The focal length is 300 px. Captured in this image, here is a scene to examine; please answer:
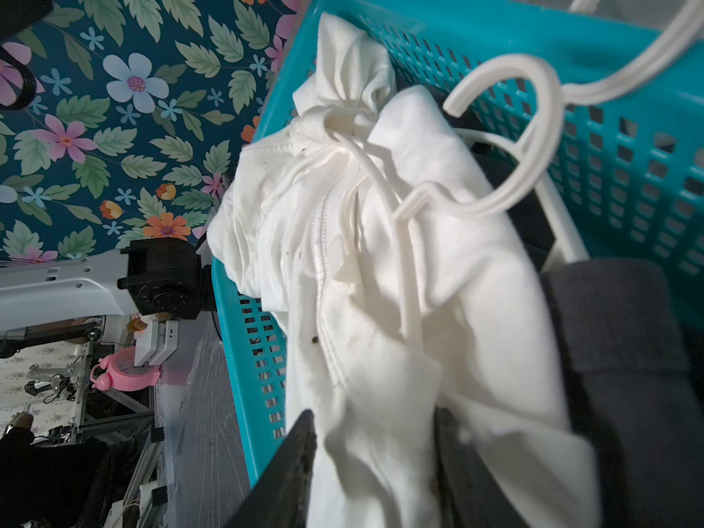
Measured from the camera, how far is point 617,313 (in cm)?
7.0

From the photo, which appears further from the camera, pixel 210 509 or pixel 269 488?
pixel 210 509

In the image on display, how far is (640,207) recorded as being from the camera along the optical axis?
4.40 inches

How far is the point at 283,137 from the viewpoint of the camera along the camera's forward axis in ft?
0.780

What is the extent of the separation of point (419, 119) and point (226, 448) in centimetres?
51.3

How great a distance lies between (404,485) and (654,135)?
0.117m

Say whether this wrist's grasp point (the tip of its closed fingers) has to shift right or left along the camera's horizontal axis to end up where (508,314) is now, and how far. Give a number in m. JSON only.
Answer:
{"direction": "right", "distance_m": 0.041}

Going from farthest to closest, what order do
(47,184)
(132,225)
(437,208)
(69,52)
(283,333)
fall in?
(132,225) > (47,184) > (69,52) > (283,333) > (437,208)

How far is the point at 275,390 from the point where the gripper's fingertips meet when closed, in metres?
0.150

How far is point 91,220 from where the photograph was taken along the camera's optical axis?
62.1 cm

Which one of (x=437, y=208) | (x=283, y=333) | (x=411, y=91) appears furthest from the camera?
(x=283, y=333)

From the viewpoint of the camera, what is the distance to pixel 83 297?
350mm

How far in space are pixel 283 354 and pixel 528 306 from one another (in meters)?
0.207

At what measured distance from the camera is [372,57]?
197 millimetres

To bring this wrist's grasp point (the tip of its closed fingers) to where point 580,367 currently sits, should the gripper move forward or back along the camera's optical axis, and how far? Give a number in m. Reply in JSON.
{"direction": "back", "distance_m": 0.024}

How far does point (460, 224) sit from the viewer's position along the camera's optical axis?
3.92 inches

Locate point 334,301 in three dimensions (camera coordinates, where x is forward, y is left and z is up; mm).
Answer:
(119, 6, -14)

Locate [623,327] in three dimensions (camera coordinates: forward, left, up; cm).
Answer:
(6.9, -6.5, -1.4)

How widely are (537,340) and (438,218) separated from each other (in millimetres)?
48

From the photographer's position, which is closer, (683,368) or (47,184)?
(683,368)

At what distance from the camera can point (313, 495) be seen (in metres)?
0.088

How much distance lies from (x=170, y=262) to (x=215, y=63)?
0.394m

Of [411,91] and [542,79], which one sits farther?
[411,91]

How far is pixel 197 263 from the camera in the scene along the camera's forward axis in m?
0.411

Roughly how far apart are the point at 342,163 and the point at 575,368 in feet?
0.457

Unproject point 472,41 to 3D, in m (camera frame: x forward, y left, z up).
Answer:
(0.119, -0.050, 0.086)

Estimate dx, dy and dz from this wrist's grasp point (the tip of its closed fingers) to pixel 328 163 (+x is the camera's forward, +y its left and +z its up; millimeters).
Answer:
(83, 19, 105)
